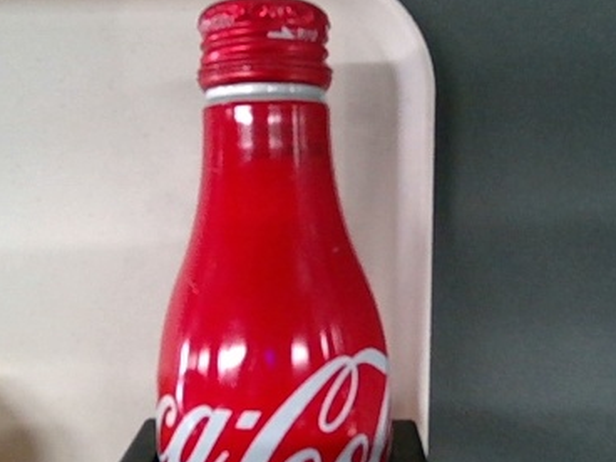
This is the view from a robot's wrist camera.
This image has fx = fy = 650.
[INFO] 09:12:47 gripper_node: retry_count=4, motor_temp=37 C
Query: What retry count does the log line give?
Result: The log line gives a retry count of 4.
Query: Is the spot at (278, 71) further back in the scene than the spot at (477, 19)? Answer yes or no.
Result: No
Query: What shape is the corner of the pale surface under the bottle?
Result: Rounded
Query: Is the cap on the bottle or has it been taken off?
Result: The cap is on the bottle.
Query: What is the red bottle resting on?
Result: It is on a pale, off-white tray or board with a rounded corner.
